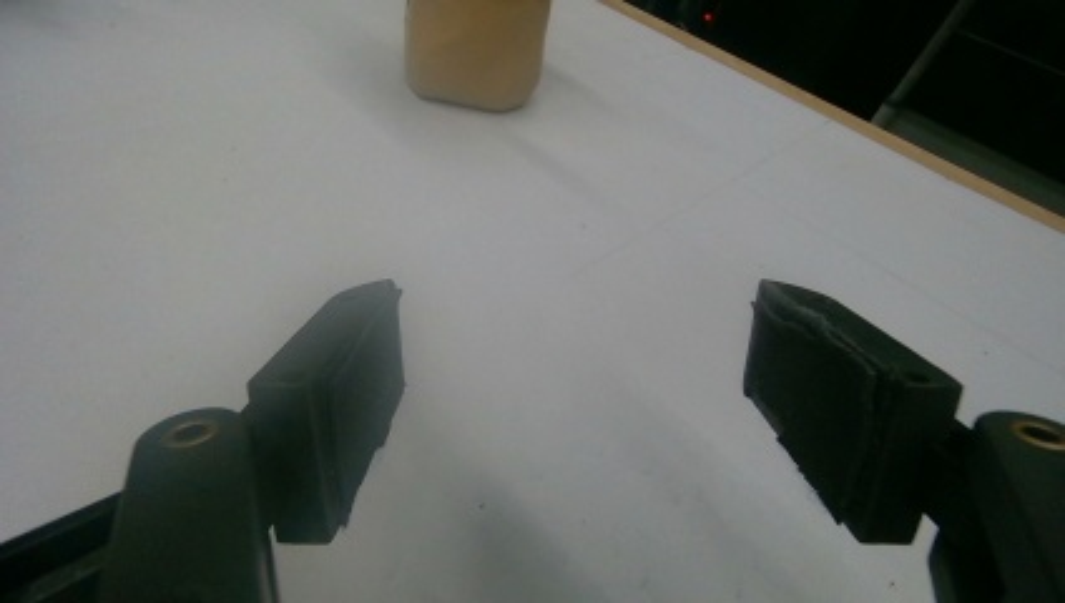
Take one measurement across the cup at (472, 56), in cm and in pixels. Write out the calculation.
Real size ≈ 6.5 cm
Edge pixels: (405, 56), (541, 56)
Size in pixels = 541 - 405 = 136 px
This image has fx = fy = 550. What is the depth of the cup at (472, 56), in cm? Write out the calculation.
Depth = focal length · real size / size in pixels = 550 · 6.5 / 136 = 26.3 cm
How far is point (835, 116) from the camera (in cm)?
42.7
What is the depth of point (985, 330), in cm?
22.9
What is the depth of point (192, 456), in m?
0.060
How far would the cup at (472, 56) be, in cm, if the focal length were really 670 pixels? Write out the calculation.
Depth = focal length · real size / size in pixels = 670 · 6.5 / 136 = 32.0 cm
